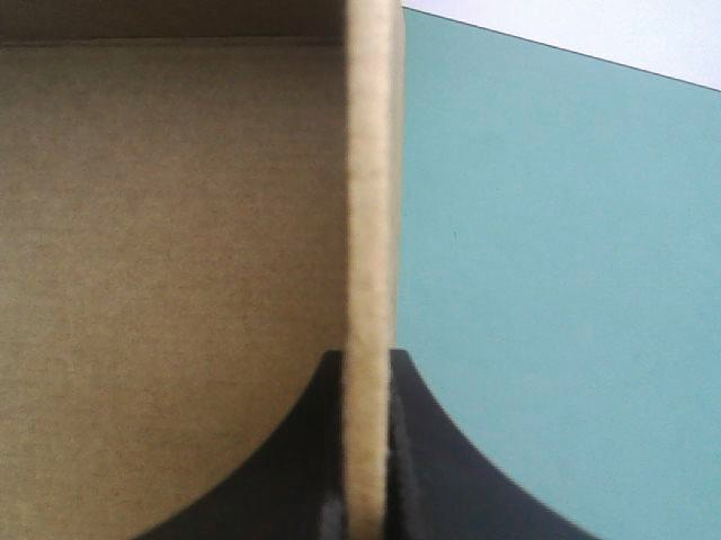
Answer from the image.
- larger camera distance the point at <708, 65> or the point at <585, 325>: the point at <708, 65>
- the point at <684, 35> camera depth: 53.0 cm
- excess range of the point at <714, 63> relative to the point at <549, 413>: 10.7 cm
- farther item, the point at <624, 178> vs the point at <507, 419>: the point at <624, 178>
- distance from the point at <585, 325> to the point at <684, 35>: 30.7 cm
